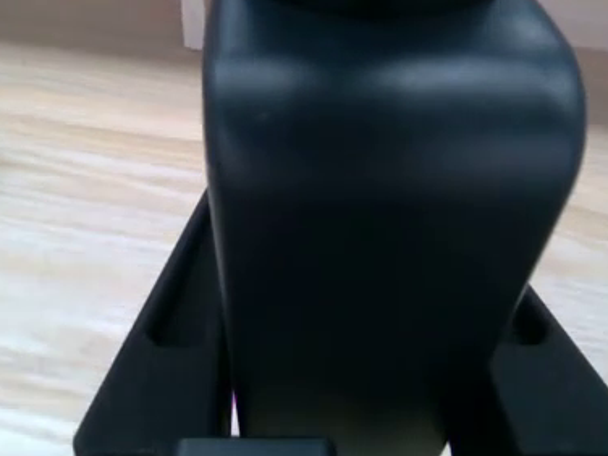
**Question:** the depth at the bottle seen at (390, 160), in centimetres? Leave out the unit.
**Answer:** 5.0

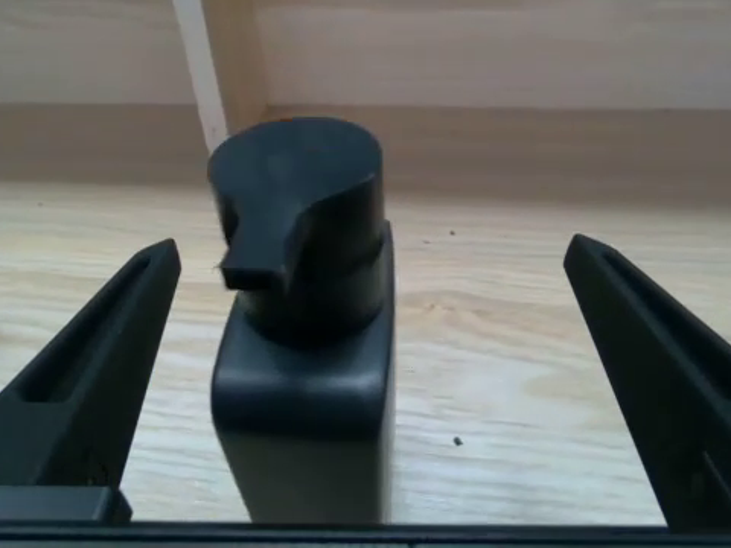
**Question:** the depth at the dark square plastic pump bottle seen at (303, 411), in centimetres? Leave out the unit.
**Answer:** 9.5

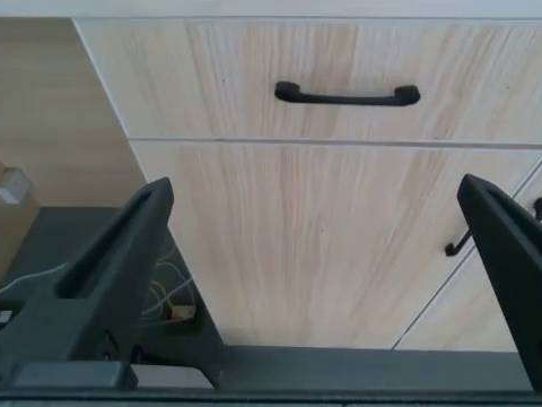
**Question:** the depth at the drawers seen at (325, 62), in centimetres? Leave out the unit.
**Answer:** 31.2

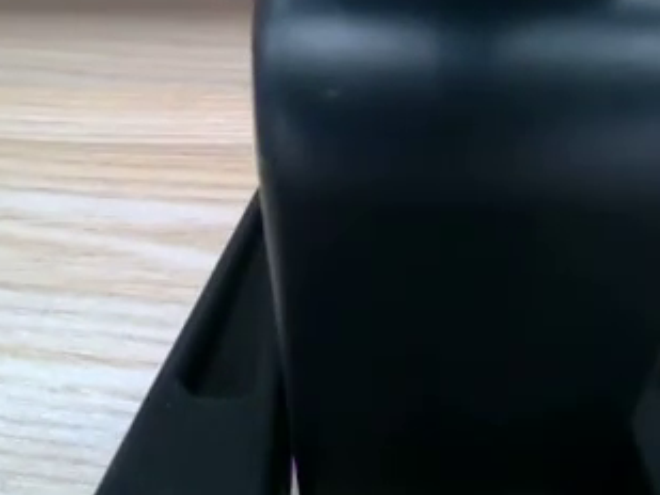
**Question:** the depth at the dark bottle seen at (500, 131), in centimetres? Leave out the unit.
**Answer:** 4.8

